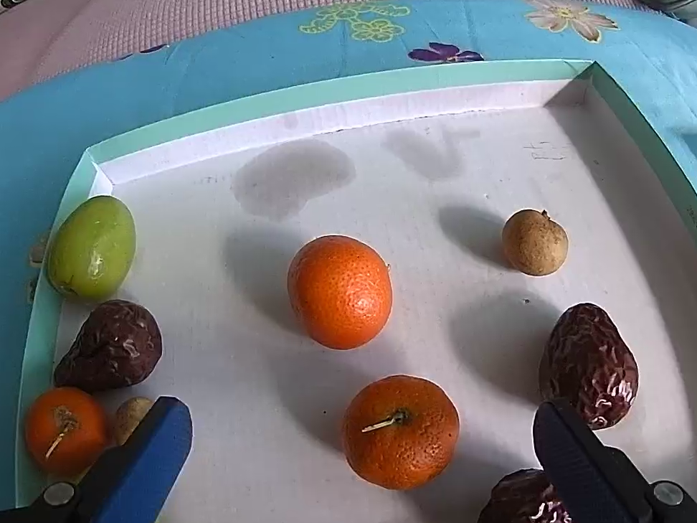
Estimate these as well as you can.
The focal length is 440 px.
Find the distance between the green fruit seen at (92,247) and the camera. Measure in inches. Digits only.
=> 6.3
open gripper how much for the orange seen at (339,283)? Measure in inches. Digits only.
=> 1.3
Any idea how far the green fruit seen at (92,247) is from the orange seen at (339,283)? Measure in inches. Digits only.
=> 4.3
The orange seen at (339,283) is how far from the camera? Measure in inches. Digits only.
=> 5.4
